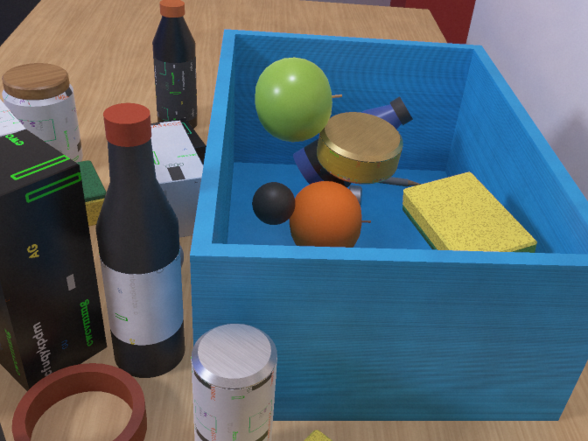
Query: Distance, the box @ 24,252 to the bottle @ 139,251? Tell me briefly.
Result: approx 0.078 m
Query: Distance, the can @ 360,148 to the surface at 343,334? Tell me briefly.
Result: approx 0.226 m
Query: Distance, the surface at 395,416 to the sponge @ 464,217? Tell me briefly.
Result: approx 0.174 m
Query: Distance, the surface at 539,329 to the surface at 269,4? Tell me briefly.
Result: approx 1.029 m
